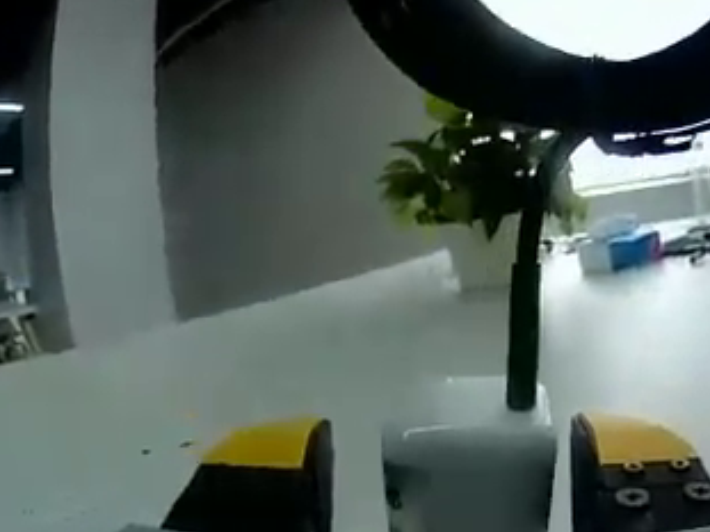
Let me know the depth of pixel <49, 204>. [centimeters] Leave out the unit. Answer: 217.7
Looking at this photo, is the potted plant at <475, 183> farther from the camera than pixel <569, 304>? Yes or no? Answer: yes
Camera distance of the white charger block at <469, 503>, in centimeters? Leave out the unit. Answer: 9.6
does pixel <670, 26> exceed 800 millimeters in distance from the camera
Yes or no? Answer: yes
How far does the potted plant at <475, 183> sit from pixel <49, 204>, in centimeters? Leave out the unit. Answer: 232.7
